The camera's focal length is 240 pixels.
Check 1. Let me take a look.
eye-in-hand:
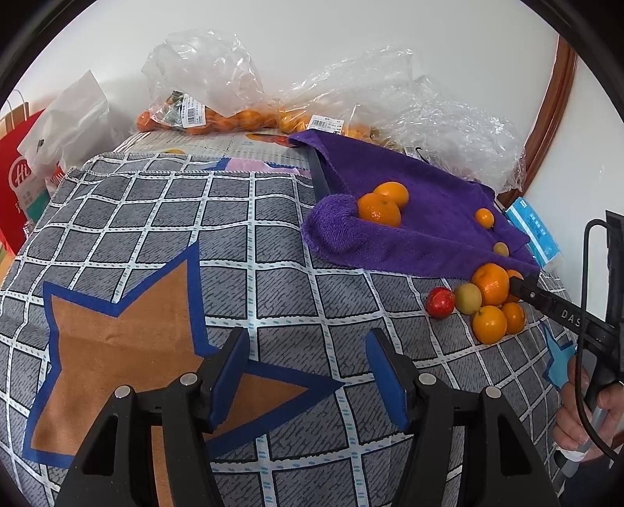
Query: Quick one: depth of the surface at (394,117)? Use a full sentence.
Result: In this image, the depth of the surface at (394,117) is roughly 34.8 centimetres.
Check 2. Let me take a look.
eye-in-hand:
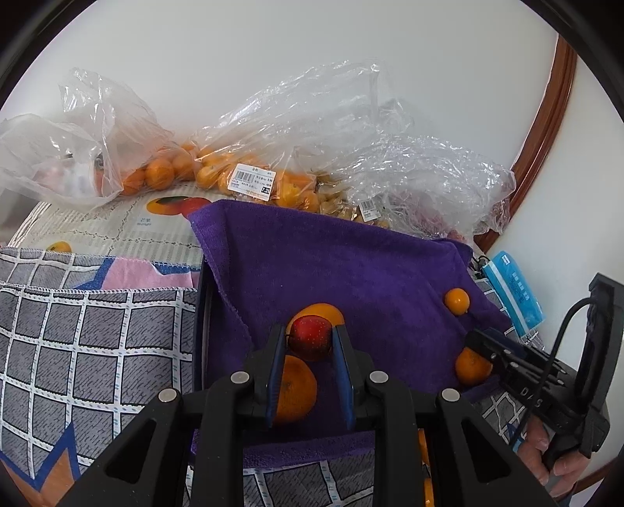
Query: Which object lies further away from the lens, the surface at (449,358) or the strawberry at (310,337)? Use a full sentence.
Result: Seen from the camera, of the surface at (449,358) and the strawberry at (310,337) the further one is the surface at (449,358).
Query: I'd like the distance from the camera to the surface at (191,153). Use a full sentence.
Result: The depth of the surface at (191,153) is 26.2 centimetres.
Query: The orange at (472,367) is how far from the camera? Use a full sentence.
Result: The distance from the camera to the orange at (472,367) is 17.5 centimetres.
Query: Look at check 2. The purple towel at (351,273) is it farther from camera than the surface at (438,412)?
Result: Yep.
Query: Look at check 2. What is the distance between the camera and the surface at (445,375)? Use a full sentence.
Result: The surface at (445,375) is at a depth of 18.7 centimetres.
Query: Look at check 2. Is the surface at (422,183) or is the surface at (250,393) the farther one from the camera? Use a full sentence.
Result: Between the surface at (250,393) and the surface at (422,183), the one that lies farther from the camera is the surface at (422,183).
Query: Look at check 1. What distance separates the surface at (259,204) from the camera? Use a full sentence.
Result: The camera sees the surface at (259,204) at a depth of 18.9 centimetres.
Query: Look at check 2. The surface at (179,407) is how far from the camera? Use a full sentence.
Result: Looking through the camera, the surface at (179,407) is about 6.0 centimetres away.
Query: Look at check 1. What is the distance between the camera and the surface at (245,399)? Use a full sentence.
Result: The distance from the camera to the surface at (245,399) is 9.7 centimetres.
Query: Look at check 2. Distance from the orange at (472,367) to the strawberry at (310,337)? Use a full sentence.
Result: The orange at (472,367) lies at a distance from the strawberry at (310,337) of about 17.6 centimetres.
